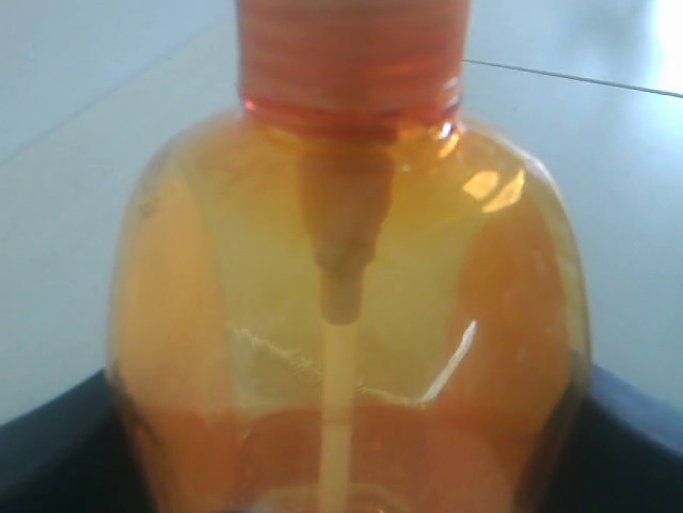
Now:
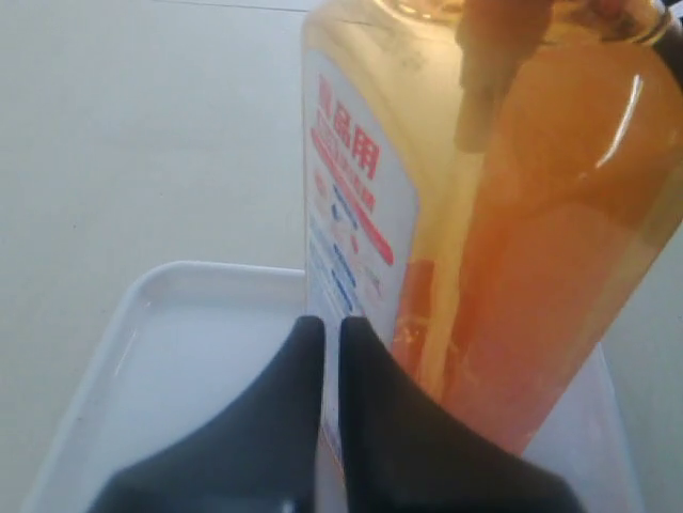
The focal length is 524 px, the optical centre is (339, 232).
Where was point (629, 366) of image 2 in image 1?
out of view
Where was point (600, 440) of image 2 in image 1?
out of view
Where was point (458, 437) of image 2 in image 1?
on the gripper
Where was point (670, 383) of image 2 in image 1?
out of view
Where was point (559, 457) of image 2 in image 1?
out of view
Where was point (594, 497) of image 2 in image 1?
out of view
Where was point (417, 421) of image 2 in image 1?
on the gripper
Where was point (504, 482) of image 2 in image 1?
on the gripper
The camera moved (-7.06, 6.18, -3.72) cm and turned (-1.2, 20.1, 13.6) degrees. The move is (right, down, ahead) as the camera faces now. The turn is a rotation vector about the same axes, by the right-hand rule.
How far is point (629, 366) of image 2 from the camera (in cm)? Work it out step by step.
Match in image 1: out of view, so can't triangulate
Depth by eye ≈ 27.9 cm
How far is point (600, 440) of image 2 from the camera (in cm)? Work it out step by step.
Match in image 1: out of view, so can't triangulate
Depth by eye ≈ 25.2 cm
